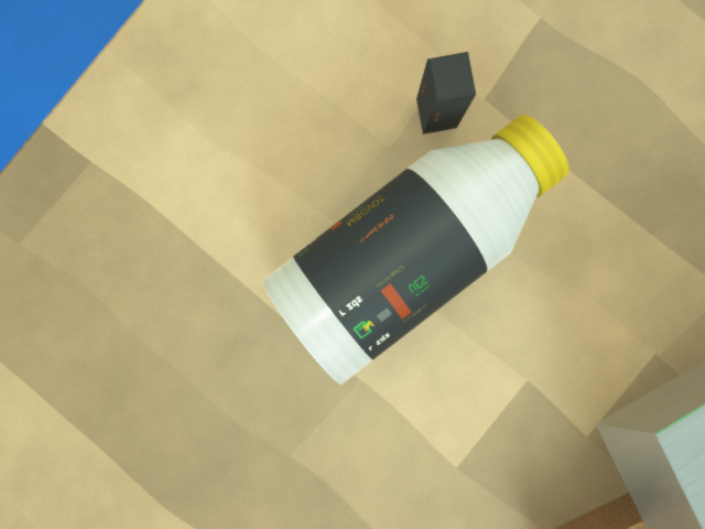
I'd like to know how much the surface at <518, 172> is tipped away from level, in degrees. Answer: 29
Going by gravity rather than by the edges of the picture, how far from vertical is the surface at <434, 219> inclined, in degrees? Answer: 84
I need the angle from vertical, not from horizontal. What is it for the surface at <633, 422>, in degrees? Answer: 0
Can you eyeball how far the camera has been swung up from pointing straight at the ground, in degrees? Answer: 3
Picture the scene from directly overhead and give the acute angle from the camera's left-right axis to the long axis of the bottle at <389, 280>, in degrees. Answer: 38
